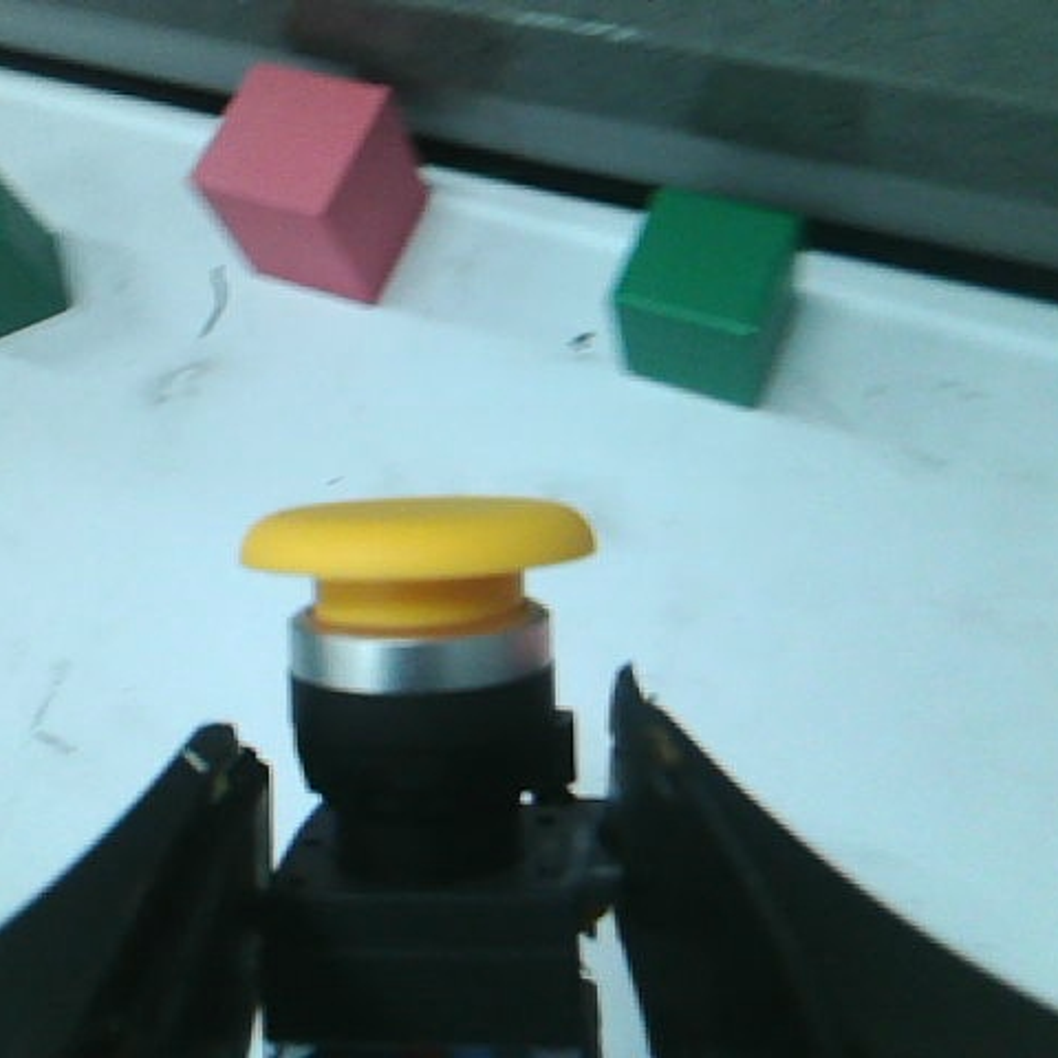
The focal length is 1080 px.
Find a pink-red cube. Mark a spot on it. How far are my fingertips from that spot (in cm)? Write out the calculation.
Where the fingertips would meet: pixel (439, 801), depth ≈ 11.7 cm
Pink-red cube: pixel (309, 170), depth ≈ 38.3 cm
Forward = object depth - fingertip depth = 38.3 - 11.7 = 26.6 cm
Right of the fingertips ≈ -3.9 cm
Down from the fingertips ≈ -14.9 cm
Straight-line distance = √(forward² + right² + down²) = √(26.6² + (-3.9)² + (-14.9)²) = 30.7 cm
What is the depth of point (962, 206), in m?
0.341
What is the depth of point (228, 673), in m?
0.379
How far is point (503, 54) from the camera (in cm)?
36.2
